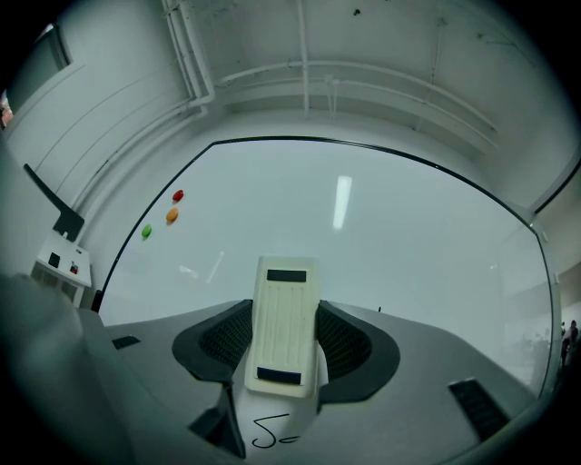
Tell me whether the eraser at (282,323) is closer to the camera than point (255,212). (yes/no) Yes.
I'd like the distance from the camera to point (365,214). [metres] 0.162 metres.
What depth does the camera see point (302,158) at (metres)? 0.245 metres.
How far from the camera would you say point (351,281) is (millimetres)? 125 millimetres.
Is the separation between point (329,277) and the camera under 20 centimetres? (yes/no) Yes.
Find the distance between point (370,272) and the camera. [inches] 5.0 inches.
